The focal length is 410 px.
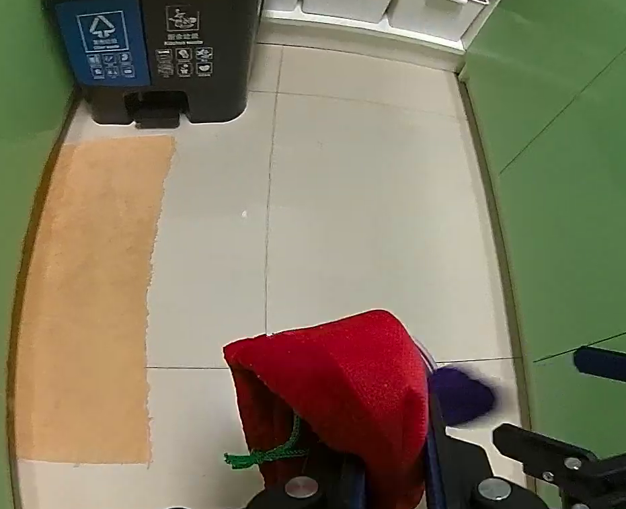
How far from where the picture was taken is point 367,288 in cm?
72.0

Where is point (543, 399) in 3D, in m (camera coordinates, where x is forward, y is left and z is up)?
(0.598, -0.392, -0.245)

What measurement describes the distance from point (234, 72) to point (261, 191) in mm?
235

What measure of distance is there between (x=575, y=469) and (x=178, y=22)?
2.388ft

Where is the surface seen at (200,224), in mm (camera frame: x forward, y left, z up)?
(728, 203, 57)

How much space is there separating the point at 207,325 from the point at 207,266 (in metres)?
0.103

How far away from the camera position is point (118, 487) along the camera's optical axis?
532 mm

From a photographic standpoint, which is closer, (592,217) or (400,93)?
(592,217)

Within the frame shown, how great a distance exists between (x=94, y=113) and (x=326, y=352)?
0.885 m

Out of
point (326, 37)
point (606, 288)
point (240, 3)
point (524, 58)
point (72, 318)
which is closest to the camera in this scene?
point (606, 288)

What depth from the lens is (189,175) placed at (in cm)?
76.6

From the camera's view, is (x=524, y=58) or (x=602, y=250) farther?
(x=524, y=58)

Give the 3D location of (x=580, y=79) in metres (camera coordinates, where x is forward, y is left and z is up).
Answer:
(0.530, -0.414, 0.306)

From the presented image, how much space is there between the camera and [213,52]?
65.0 cm

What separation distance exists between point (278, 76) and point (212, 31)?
1.019 ft

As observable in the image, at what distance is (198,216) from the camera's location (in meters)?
0.733

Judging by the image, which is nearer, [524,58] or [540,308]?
[540,308]

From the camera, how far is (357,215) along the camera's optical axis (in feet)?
2.547

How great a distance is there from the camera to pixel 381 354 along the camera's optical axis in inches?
3.66

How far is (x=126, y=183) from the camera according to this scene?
740 millimetres

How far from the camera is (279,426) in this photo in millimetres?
112

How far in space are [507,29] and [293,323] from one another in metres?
0.762

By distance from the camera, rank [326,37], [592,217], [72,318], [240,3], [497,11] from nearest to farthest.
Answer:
1. [592,217]
2. [240,3]
3. [72,318]
4. [497,11]
5. [326,37]
